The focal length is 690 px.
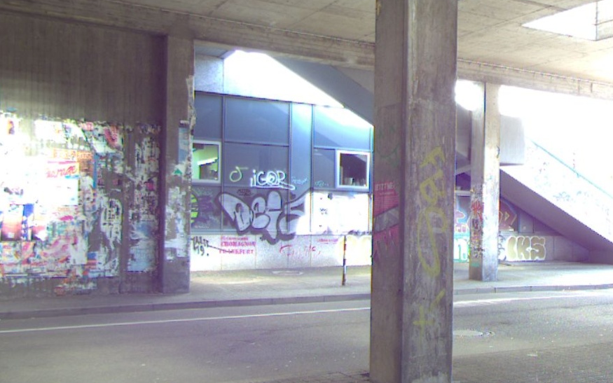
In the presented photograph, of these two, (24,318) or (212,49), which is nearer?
(24,318)

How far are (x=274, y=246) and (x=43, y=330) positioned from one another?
8901 mm

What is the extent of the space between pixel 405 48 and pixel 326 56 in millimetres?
9204

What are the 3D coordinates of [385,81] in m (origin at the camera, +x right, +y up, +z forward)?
(0.62, 0.82, 5.33)

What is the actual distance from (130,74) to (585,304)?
865 centimetres

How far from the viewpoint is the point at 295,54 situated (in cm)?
1414

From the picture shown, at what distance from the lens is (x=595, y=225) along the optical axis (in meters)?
19.5

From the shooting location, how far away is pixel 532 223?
68.2 ft

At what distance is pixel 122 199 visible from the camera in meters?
12.6

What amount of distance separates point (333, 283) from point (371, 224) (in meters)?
8.37

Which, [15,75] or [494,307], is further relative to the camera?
[15,75]

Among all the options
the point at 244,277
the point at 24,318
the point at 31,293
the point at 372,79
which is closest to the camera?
the point at 372,79

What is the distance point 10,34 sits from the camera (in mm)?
11952

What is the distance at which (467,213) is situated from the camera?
52.1 ft

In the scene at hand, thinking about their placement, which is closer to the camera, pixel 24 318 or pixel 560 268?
pixel 24 318

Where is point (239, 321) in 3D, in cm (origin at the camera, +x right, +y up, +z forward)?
(-87, -168, 949)

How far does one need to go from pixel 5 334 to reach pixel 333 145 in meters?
10.8

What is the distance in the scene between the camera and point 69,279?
12234mm

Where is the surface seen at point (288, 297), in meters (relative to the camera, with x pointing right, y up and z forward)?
(-0.28, -1.77, 12.02)

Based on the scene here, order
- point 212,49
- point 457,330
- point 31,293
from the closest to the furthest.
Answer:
1. point 457,330
2. point 31,293
3. point 212,49

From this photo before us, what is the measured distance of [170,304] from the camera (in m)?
11.4

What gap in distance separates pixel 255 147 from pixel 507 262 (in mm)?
7363

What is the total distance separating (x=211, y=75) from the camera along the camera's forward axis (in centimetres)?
1677
